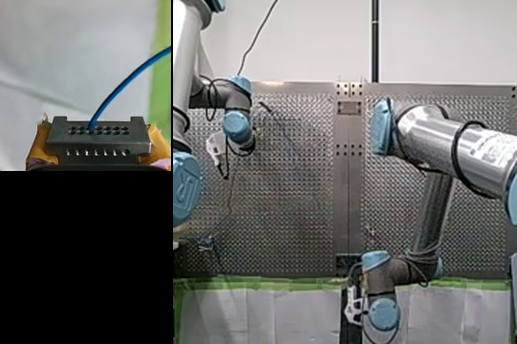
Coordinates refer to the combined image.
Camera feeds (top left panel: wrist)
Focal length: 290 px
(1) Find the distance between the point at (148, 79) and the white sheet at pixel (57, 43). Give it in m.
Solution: Approximately 0.14 meters.
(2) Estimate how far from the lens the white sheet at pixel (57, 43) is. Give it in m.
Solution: I'd estimate 0.42 meters.
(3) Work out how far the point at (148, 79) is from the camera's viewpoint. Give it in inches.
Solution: Maybe 15 inches.
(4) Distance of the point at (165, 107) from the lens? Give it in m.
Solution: I'd estimate 0.38 meters.
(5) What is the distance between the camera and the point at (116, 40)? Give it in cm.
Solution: Around 37 centimeters.
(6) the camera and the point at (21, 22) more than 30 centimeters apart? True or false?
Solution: true
